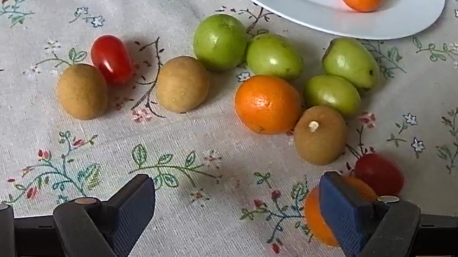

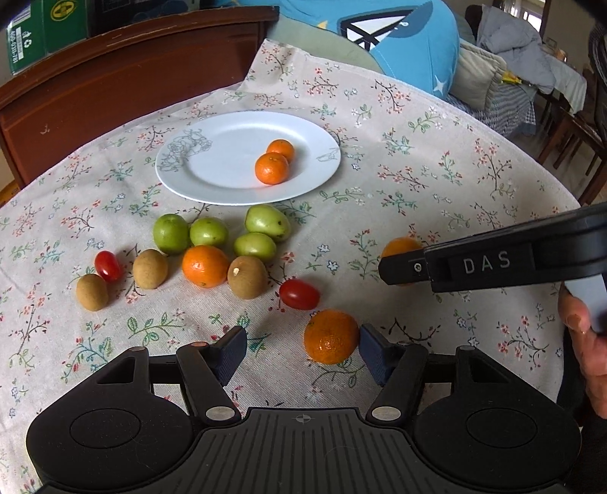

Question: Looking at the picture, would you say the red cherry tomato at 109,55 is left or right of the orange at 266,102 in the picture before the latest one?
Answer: left

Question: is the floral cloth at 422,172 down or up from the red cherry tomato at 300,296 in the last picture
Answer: up

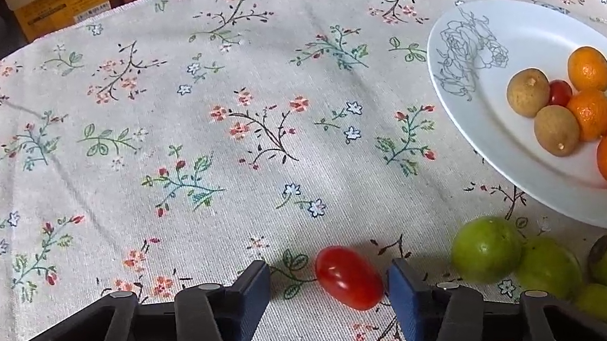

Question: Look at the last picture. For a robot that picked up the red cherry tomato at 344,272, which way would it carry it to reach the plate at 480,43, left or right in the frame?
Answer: right

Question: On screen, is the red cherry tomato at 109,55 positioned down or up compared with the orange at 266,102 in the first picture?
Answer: up

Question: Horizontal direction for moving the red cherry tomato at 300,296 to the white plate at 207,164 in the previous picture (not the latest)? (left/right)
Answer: left

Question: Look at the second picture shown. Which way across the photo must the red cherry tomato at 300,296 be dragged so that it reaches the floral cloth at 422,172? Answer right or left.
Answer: right

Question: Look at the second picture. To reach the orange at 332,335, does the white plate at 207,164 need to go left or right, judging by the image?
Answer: right

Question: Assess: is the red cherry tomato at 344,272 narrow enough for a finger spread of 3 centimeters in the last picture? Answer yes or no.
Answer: Yes

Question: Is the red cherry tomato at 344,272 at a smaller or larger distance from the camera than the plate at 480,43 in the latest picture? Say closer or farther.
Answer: closer

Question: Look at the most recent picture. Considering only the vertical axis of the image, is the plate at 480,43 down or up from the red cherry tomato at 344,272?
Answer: up

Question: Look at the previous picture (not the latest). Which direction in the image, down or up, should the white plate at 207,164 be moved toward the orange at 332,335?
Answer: down

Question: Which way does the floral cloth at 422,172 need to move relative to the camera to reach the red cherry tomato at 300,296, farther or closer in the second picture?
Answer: closer

